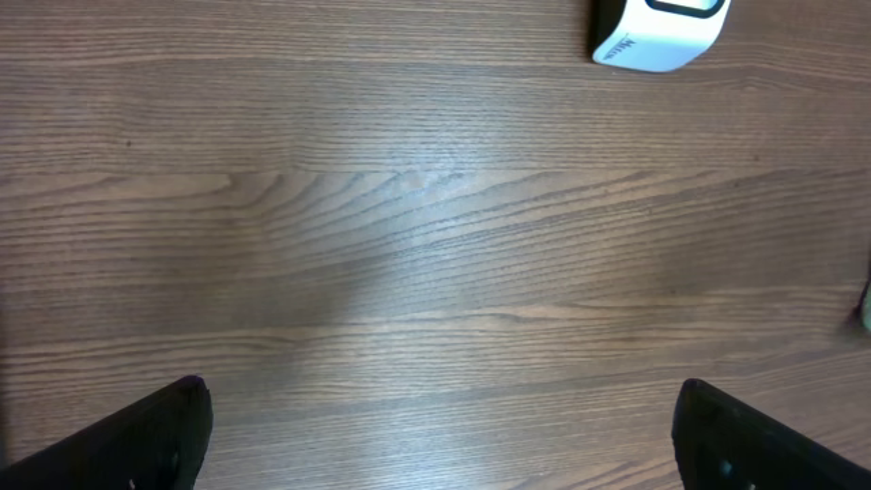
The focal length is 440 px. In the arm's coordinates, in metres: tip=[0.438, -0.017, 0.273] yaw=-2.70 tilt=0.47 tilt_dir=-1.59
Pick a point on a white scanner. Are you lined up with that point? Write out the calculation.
White scanner: pixel (655, 33)
Going straight down, the gripper lands at: (363, 273)
Gap right in the picture ≈ 0.223 m
Gap up in the picture ≈ 0.192 m
Picture right, in the arm's axes = (cos(yaw), sin(yaw)) = (cos(-2.70), sin(-2.70)) = (-0.904, -0.427)
Picture up, in the arm's axes = (-sin(yaw), cos(yaw)) = (0.427, -0.904)
Move = gap right × picture right + gap up × picture up = 0.223 × (-0.904, -0.427) + 0.192 × (0.427, -0.904) = (-0.120, -0.269) m
New position = tip + move = (0.438, -0.017) + (-0.120, -0.269) = (0.318, -0.286) m
Length of the move = √((-0.120)² + (-0.269)²) = 0.295 m
Lined up (within 0.02 m)? 0.295 ≥ 0.02, so no
